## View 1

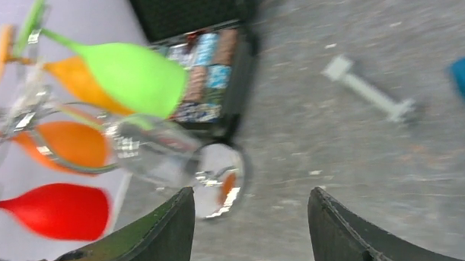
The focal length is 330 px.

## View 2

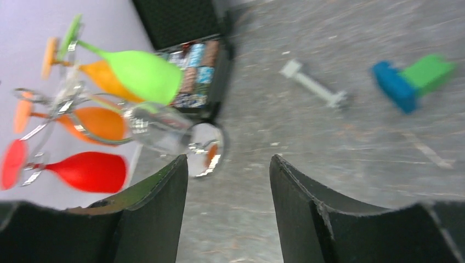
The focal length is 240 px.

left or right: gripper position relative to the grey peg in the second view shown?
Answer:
Left.
